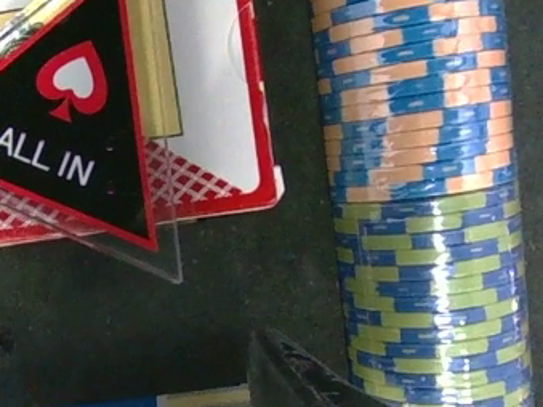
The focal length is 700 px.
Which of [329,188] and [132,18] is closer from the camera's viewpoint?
[132,18]

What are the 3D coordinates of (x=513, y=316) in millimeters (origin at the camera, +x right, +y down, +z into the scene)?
(49, 24, 153)

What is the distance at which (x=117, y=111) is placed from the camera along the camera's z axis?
0.136 metres

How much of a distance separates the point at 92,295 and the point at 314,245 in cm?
5.1

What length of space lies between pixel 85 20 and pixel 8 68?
1.8 cm

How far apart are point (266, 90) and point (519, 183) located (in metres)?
0.059

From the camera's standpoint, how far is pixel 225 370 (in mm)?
158

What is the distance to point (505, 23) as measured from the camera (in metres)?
0.154

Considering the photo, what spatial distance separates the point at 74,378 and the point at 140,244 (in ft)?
0.132

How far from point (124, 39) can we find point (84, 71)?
10mm

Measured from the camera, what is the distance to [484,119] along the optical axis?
0.147 meters

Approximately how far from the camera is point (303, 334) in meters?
0.161

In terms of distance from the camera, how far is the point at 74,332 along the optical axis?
153 mm

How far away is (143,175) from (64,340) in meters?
0.045

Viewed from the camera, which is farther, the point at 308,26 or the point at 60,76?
the point at 308,26

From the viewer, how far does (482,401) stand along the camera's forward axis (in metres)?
0.150

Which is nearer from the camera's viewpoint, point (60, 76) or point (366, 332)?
point (60, 76)

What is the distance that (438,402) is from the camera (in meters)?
0.150

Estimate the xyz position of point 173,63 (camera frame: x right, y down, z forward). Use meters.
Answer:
(-0.020, -0.029, 0.143)

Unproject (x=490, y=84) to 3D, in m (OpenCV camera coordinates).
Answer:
(0.042, -0.023, 0.148)

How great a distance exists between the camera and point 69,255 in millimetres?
151
